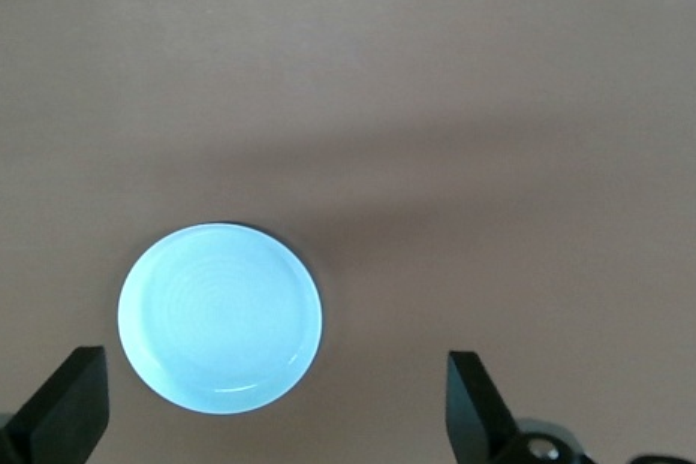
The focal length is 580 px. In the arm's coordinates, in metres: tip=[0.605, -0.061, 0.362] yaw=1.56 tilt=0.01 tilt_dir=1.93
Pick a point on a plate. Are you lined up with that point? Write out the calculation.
Plate: at (219, 306)
Where the gripper would land: (302, 176)
Gap right in the picture ≈ -0.081 m
Gap up in the picture ≈ -0.121 m
Picture right, in the arm's axes = (cos(yaw), sin(yaw)) = (cos(1.56), sin(1.56)) = (0.011, 1.000)
Picture up, in the arm's axes = (-sin(yaw), cos(yaw)) = (-1.000, 0.011)
Move = gap right × picture right + gap up × picture up = -0.081 × (0.011, 1.000) + (-0.121) × (-1.000, 0.011) = (0.120, -0.082) m
New position = tip + move = (0.605, -0.061) + (0.120, -0.082) = (0.725, -0.143) m
Length of the move = √(0.120² + (-0.082)²) = 0.145 m
Lined up (within 0.02 m)? 0.145 ≥ 0.02, so no
